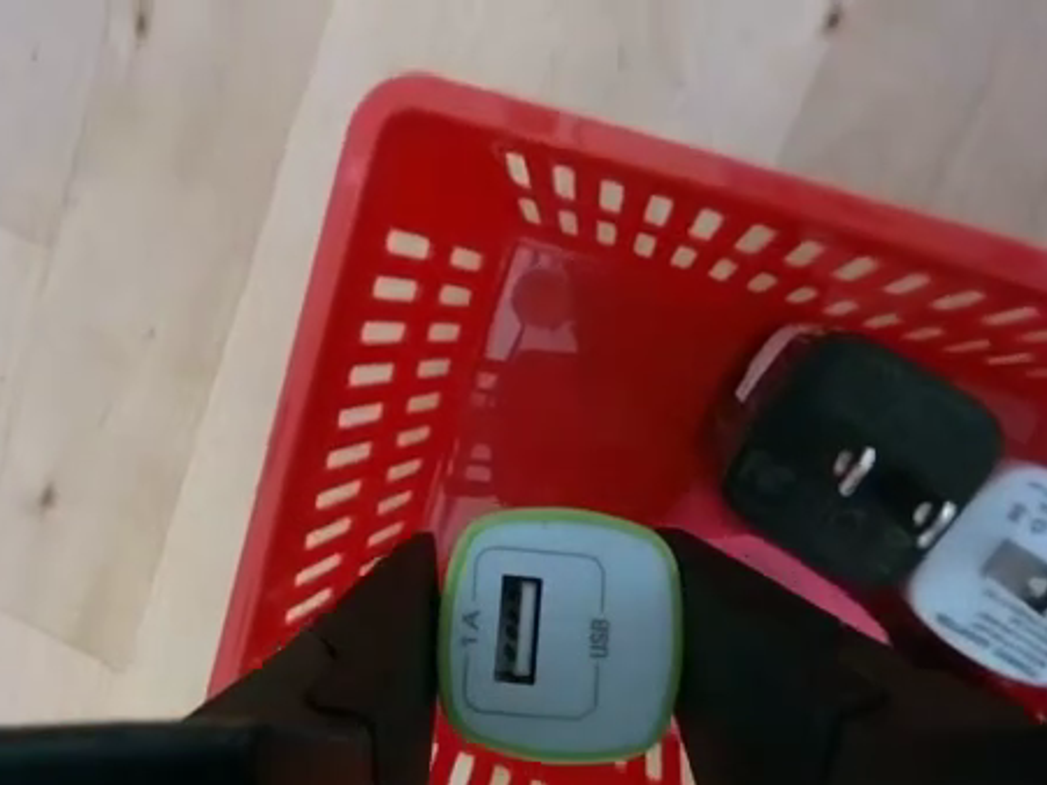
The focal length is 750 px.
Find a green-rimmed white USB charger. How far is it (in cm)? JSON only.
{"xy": [562, 632], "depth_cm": 8.8}
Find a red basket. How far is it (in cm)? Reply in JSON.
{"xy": [398, 349], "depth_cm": 12.9}
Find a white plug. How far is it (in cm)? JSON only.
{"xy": [1043, 570], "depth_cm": 10.6}
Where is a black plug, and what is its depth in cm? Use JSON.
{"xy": [857, 474], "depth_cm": 10.8}
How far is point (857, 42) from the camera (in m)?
0.134
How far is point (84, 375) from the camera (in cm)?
17.6
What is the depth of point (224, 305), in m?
0.166
